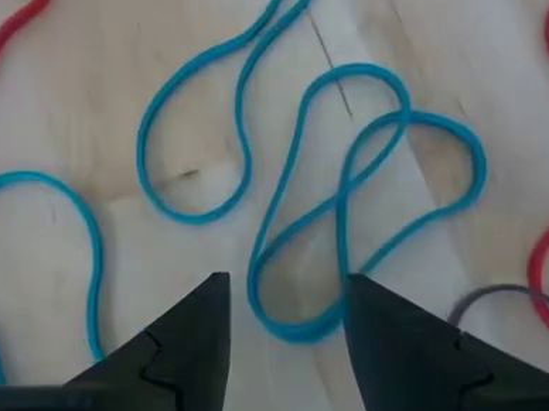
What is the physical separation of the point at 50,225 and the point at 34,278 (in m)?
0.014

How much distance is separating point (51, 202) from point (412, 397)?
0.097 meters

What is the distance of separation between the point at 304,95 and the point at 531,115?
0.207 feet

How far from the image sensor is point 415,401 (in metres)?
0.072

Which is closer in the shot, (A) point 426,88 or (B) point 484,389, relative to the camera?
(B) point 484,389

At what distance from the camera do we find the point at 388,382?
81 mm

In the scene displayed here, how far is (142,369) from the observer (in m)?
0.061

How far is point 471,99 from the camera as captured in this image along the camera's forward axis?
130 millimetres

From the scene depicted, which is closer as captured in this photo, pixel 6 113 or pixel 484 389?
pixel 484 389

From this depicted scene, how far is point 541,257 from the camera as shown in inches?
4.90

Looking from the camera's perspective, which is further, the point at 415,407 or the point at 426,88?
the point at 426,88

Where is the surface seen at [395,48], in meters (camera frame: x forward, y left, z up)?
(0.130, -0.033, 0.044)

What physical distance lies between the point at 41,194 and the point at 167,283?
4.1cm

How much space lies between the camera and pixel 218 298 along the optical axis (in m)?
0.090

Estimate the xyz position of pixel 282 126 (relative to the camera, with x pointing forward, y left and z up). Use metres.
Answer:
(0.125, -0.002, 0.021)

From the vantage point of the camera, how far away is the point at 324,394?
0.116 metres

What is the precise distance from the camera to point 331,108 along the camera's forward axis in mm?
127

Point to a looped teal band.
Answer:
(336, 195)
